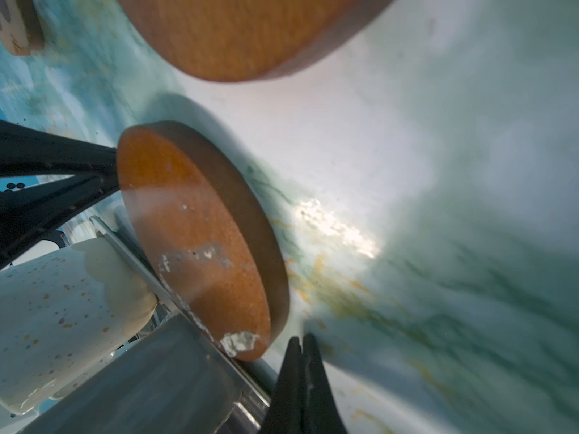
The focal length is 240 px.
ok so the brown paw-shaped coaster located at 14,22 and point 55,92, which one is further away from the camera in this shot
Use a full sentence.
Answer:
Of the brown paw-shaped coaster located at 14,22 and point 55,92, the one with the larger depth is point 55,92.
Would you say point 92,67 is behind point 540,388, depth-wise, from the camera's view?
Answer:
Yes
I need to know which is nearer the camera, point 105,23 or point 106,86. Use a full sentence.
Answer:
The nearer to the camera, of point 105,23 and point 106,86, is point 105,23.
So how far is the brown paw-shaped coaster located at 14,22 from point 572,405? Use a full sentence.
Answer:
A straight line from the brown paw-shaped coaster located at 14,22 to point 572,405 would be 28.0 cm long.
Checking: how far is point 205,239 from my camera right now? Use a full sentence.
Answer:
The range from the camera to point 205,239 is 9.1 cm.
Give me the depth of point 572,405. Use a full sentence.
Answer:
Measured from the camera, point 572,405 is 4.6 cm away.
